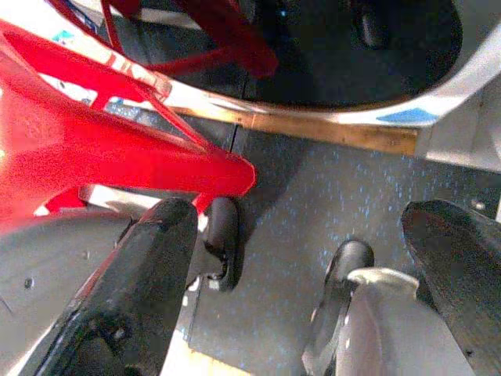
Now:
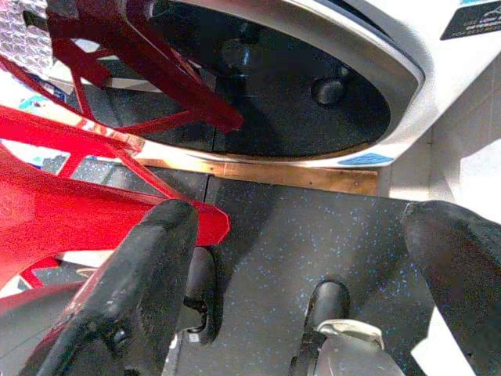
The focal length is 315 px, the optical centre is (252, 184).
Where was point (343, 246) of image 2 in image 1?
[372, 206]
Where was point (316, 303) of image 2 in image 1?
[339, 262]
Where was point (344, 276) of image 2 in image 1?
[370, 237]
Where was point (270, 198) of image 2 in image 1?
[299, 152]
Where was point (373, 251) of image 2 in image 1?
hidden
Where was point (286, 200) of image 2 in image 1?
[316, 155]
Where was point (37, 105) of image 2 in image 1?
[65, 43]
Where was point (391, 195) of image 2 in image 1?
[430, 157]
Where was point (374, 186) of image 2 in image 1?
[412, 146]
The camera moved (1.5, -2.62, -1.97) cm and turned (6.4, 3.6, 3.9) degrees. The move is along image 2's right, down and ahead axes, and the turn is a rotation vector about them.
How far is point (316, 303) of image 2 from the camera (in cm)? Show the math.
Same point in image 1: (339, 262)
Lens distortion: small
Without the rotation = (339, 262) rotated by (-6.4, -3.6, -3.9) degrees = (327, 293)
Shift in x = 327 - 316 = 11 px
Pixels from centre = 327 - 252 = 75 px
Depth = (focal length · move right - pixels from centre · move ahead) / shift = (315 · 1.5 - 75 · (-1.97)) / 11 = (472.5 - (-147.75)) / 11 = 620.25 / 11 = 56.4 cm
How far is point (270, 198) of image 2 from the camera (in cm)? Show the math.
Same point in image 1: (299, 152)
Lens distortion: small
Without the rotation = (299, 152) rotated by (-6.4, -3.6, -3.9) degrees = (278, 185)
Shift in y = 185 - 198 = -13 px
Pixels from centre = 185 - 184 = 1 px
Depth = (focal length · move down - pixels from centre · move ahead) / shift = (315 · (-2.62) - 1 · (-1.97)) / (-13) = (-825.3 - (-1.97)) / (-13) = -823.33 / (-13) = 63.3 cm
